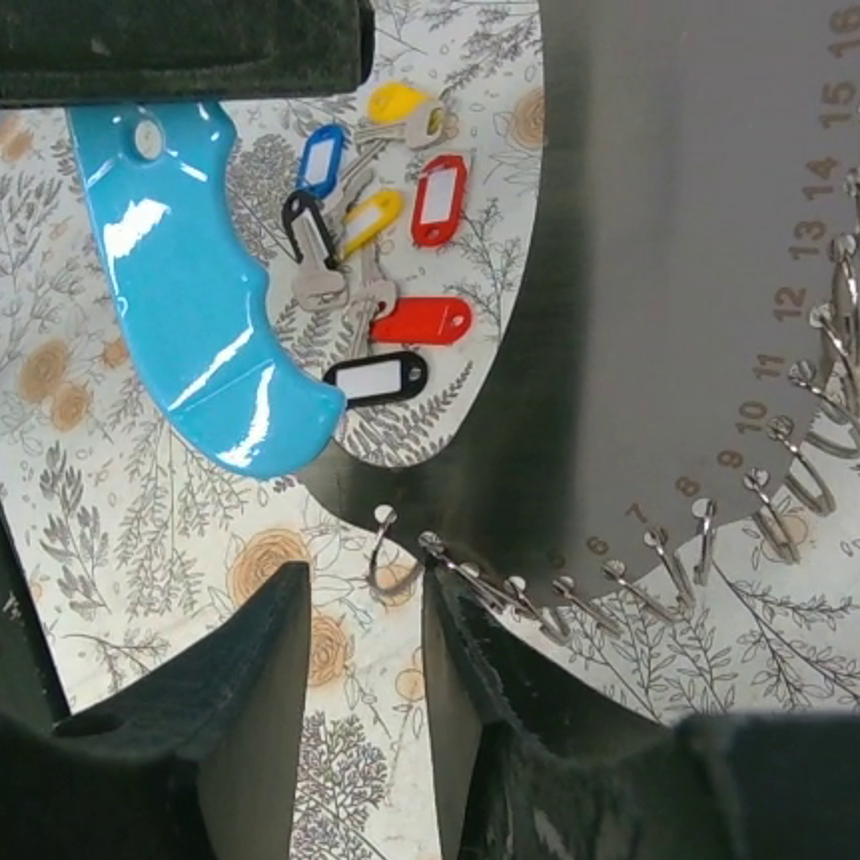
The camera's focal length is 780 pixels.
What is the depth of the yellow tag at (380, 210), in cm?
36.3
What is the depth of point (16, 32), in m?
0.107
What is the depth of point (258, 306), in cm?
12.9
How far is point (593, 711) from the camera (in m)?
0.080
